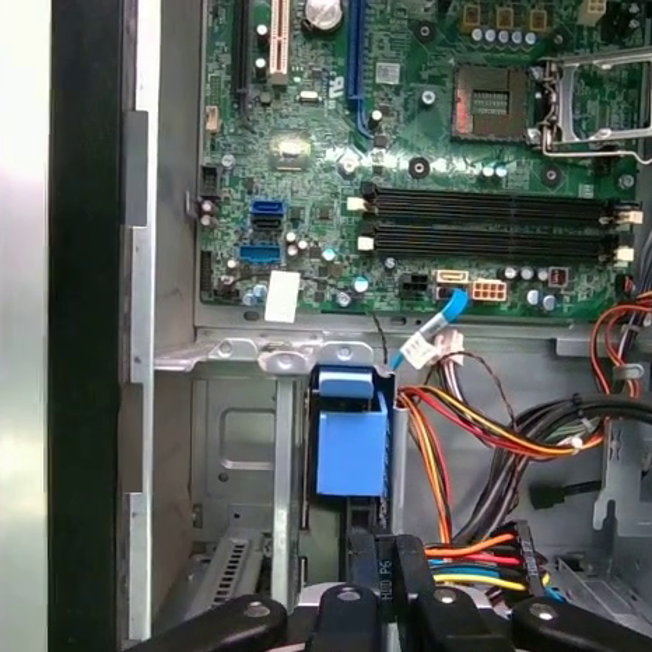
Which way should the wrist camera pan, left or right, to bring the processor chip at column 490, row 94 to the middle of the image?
right
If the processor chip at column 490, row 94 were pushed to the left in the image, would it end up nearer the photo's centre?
yes
